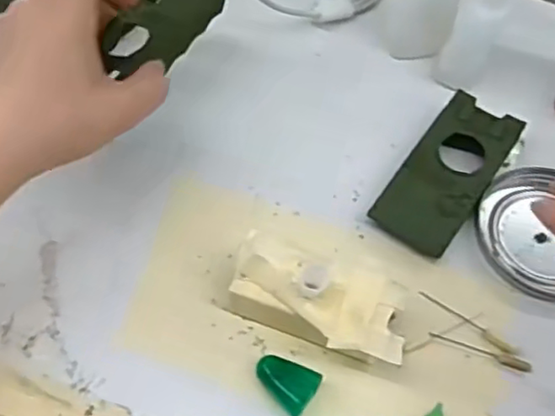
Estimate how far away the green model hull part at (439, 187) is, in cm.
36.7
